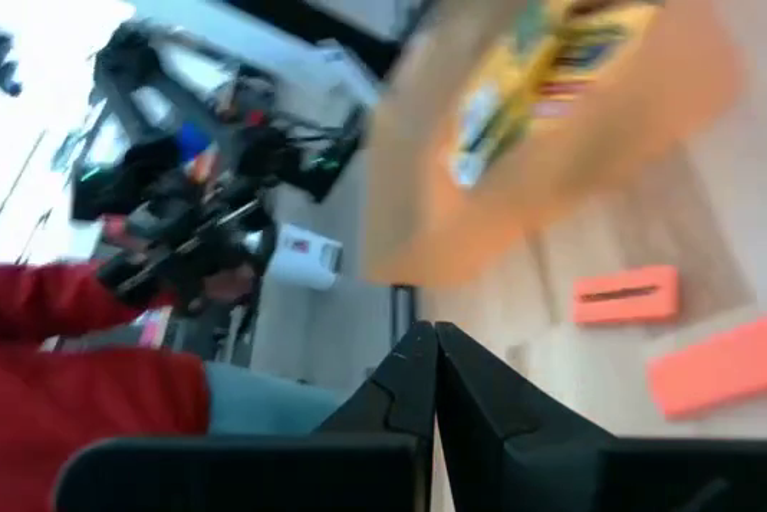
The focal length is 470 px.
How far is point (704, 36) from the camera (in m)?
0.21
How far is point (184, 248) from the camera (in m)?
0.40
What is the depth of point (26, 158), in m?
2.67
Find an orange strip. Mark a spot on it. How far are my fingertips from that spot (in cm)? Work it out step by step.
Where the fingertips would meet: pixel (435, 340), depth ≈ 10.9 cm
Orange strip: pixel (751, 360), depth ≈ 16.1 cm
Forward = object depth - fingertip depth = 16.1 - 10.9 = 5.2 cm
Right of the fingertips ≈ 11.6 cm
Down from the fingertips ≈ 1.6 cm
Distance = sqrt(forward^2 + right^2 + down^2) = sqrt(5.2^2 + 11.6^2 + 1.6^2) = 12.8 cm
